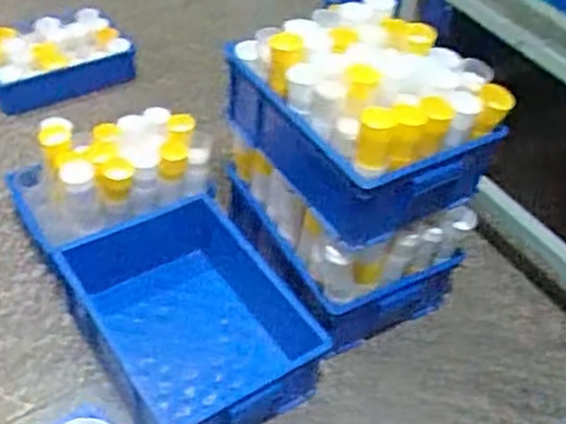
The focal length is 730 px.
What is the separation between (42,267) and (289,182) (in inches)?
21.80

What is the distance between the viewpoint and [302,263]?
1373 millimetres

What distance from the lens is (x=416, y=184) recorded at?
3.973 ft

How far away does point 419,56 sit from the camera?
1.313 metres

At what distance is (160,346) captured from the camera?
1416mm

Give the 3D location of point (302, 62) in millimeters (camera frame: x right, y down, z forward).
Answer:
(33, -254, 1231)

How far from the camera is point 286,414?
1354mm

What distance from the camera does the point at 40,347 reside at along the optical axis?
1.397m

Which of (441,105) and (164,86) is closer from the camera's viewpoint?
(441,105)

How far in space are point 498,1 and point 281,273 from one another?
2.343ft

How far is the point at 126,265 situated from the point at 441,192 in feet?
2.146

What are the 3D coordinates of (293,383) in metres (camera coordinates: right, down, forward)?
(0.020, 0.314, 1.338)

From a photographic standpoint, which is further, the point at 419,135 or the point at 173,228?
the point at 173,228

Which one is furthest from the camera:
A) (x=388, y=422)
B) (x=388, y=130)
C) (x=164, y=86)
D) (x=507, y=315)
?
(x=164, y=86)

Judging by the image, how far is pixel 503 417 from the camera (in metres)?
1.378

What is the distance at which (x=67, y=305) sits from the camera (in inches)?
57.25

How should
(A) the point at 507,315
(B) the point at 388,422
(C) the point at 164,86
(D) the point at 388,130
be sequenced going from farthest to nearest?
(C) the point at 164,86 > (A) the point at 507,315 > (B) the point at 388,422 > (D) the point at 388,130

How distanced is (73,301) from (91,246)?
0.113 m

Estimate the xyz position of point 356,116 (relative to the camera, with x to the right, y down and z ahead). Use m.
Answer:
(0.123, -0.158, 1.195)

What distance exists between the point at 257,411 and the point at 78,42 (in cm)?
114.3

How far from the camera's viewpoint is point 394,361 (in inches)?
57.79

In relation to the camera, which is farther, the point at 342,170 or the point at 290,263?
the point at 290,263

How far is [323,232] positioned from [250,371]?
322 millimetres
